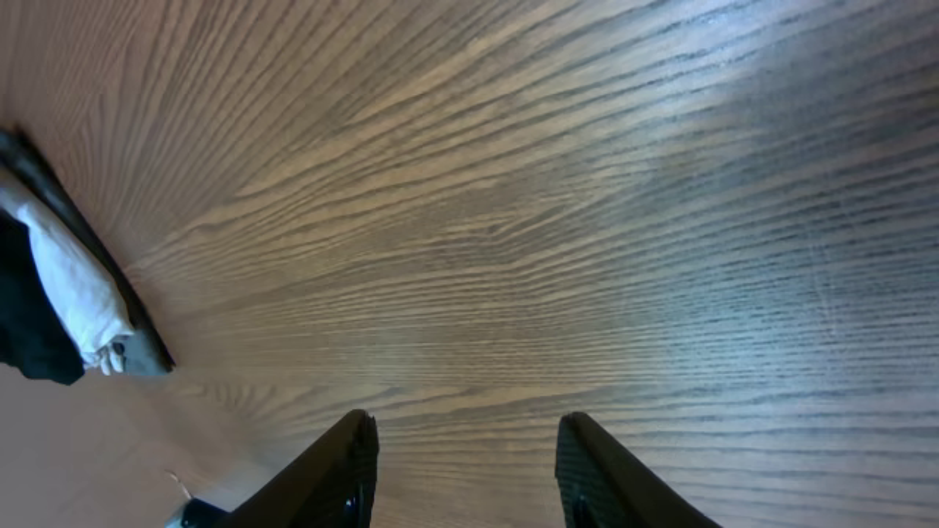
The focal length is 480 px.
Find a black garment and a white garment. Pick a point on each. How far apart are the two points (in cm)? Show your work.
Black garment: at (37, 346), depth: about 53.8 cm
White garment: at (82, 294), depth: about 51.4 cm
Offset across the image: about 9.4 cm
Depth offset = 53.8 - 51.4 = 2.4 cm
Total distance = sqrt(offset across the image^2 + depth offset^2) = sqrt(9.4^2 + 2.4^2) = 9.7 cm
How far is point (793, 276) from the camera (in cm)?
15.9
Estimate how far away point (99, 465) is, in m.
0.853
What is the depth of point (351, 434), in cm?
8.0
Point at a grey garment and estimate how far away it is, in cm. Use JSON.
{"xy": [148, 361], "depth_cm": 57.0}
